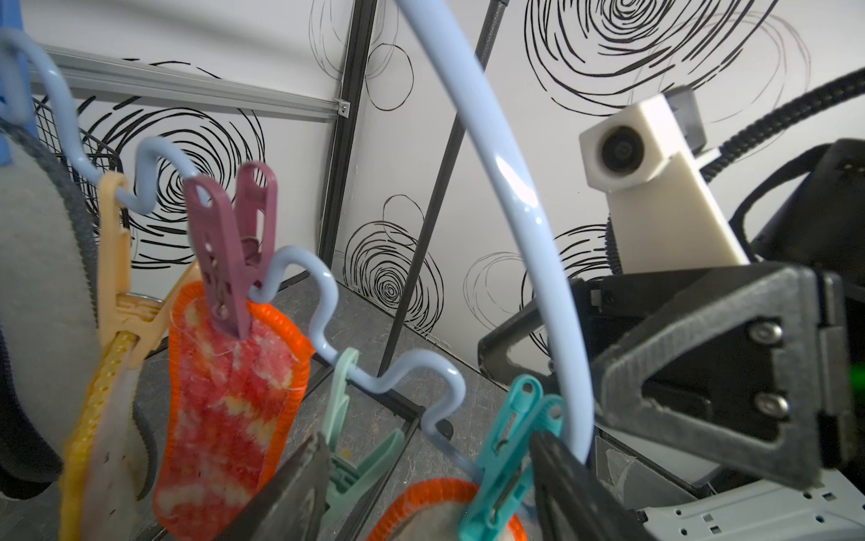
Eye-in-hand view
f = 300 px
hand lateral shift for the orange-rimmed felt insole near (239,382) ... left by 7.5cm
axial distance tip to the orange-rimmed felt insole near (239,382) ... 2.5cm
